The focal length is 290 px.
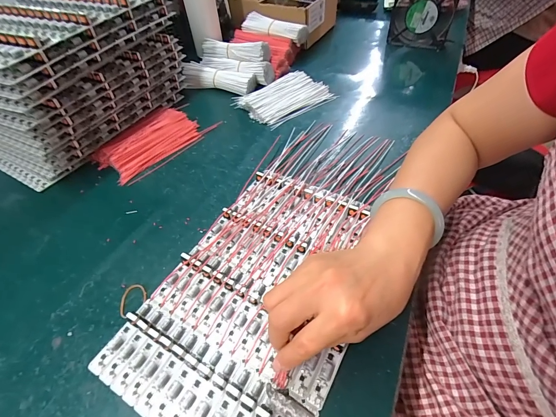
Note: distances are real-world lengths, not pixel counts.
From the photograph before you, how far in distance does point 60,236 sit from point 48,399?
0.18 meters

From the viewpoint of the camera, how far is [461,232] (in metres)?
0.38

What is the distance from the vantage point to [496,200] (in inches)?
17.65

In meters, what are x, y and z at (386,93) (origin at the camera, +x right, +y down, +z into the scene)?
(0.203, -0.215, 0.549)

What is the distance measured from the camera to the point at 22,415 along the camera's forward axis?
24.3cm

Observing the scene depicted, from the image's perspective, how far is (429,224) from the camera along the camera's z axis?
266 mm

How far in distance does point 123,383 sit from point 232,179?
263mm

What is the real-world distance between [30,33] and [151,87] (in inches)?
6.45

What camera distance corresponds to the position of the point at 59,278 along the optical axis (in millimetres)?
324

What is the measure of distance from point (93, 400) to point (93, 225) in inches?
8.01

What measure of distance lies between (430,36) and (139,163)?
637 mm

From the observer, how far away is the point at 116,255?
0.34m

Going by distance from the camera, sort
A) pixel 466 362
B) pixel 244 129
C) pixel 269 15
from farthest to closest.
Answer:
pixel 269 15 > pixel 244 129 > pixel 466 362

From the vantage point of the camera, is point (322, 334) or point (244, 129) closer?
point (322, 334)

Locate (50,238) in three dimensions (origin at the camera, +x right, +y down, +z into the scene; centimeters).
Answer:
(-27.7, 3.7, 35.9)

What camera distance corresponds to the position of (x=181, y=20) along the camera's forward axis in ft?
2.12

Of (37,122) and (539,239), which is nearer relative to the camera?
(539,239)

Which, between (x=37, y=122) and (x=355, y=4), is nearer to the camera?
(x=37, y=122)

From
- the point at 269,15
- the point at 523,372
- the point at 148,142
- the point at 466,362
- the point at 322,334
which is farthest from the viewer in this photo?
the point at 269,15

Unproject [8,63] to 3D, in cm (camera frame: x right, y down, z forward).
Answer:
(-28.4, -15.2, 31.0)

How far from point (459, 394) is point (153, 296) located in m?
0.33

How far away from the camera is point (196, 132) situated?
0.49m

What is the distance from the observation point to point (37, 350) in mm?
276
